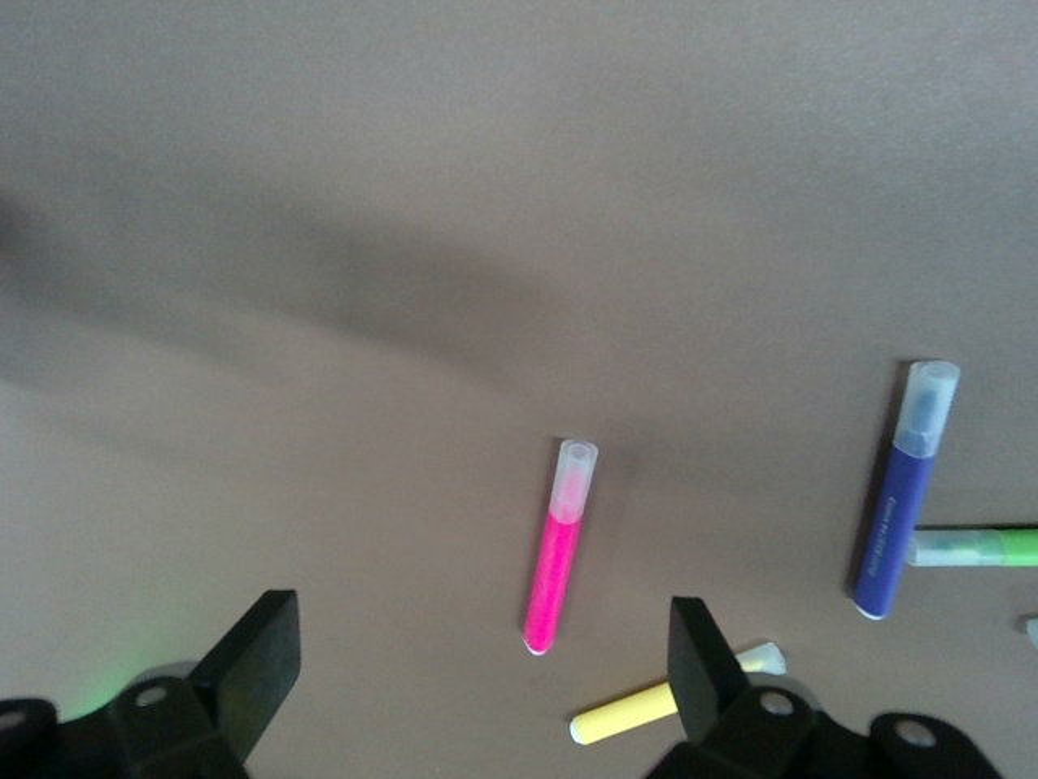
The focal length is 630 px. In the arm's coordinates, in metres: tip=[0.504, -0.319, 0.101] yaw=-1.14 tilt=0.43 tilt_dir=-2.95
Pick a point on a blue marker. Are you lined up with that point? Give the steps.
Blue marker: pixel (931, 380)
Spot straight below the gripper: (525, 421)
Error right in the image ≈ 0.148 m
Error up in the image ≈ 0.029 m
Image right, in the arm's axes = (cos(yaw), sin(yaw)) = (cos(-1.14), sin(-1.14)) = (0.418, -0.909)
Image up, in the arm's axes = (-sin(yaw), cos(yaw)) = (0.909, 0.418)
Move = error right · image right + error up · image up = 0.148 · (0.418, -0.909) + 0.029 · (0.909, 0.418) = (0.088, -0.122) m
Target = tip + move = (0.504, -0.319) + (0.088, -0.122) = (0.592, -0.441) m
Distance to move = √(0.088² + (-0.122)²) = 0.150 m
Lined up (within 0.02 m)? 0.150 ≥ 0.02, so no
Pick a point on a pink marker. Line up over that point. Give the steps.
Pink marker: pixel (578, 455)
Spot straight below the gripper: (525, 421)
Error right in the image ≈ 0.022 m
Error up in the image ≈ -0.014 m
Image right, in the arm's axes = (cos(yaw), sin(yaw)) = (cos(-1.14), sin(-1.14)) = (0.418, -0.909)
Image up, in the arm's axes = (-sin(yaw), cos(yaw)) = (0.909, 0.418)
Move = error right · image right + error up · image up = 0.022 · (0.418, -0.909) + (-0.014) · (0.909, 0.418) = (-0.004, -0.026) m
Target = tip + move = (0.504, -0.319) + (-0.004, -0.026) = (0.500, -0.345) m
Distance to move = √((-0.004)² + (-0.026)²) = 0.026 m
Lined up to begin with (within 0.02 m)? 0.026 ≥ 0.02, so no
